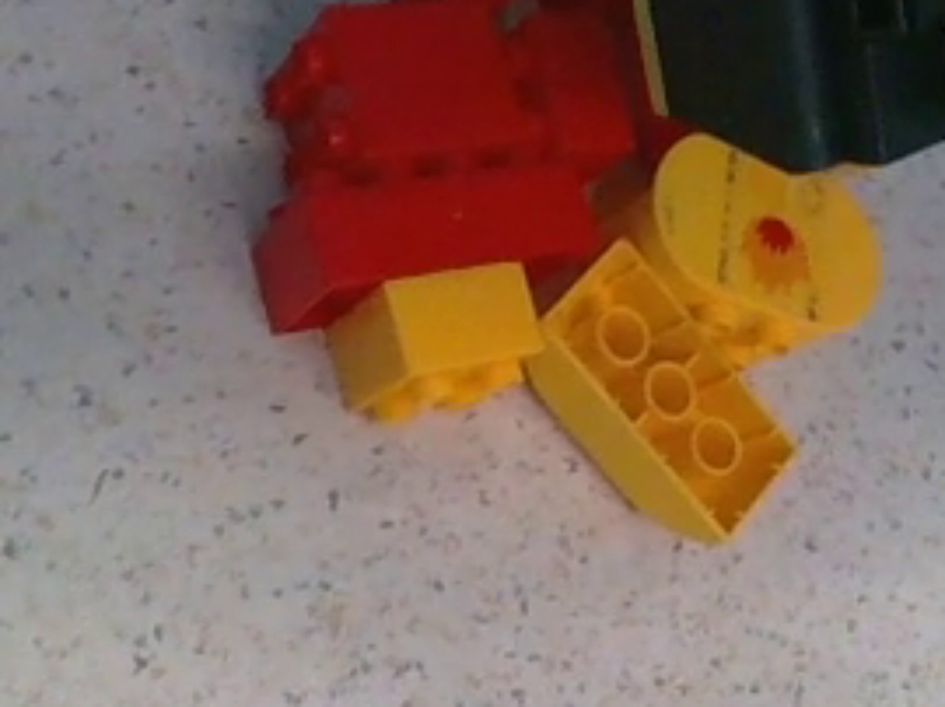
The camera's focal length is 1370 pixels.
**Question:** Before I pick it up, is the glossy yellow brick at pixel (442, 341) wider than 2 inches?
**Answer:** No.

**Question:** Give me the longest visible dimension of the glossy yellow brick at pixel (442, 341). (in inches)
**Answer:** 1.6 inches.

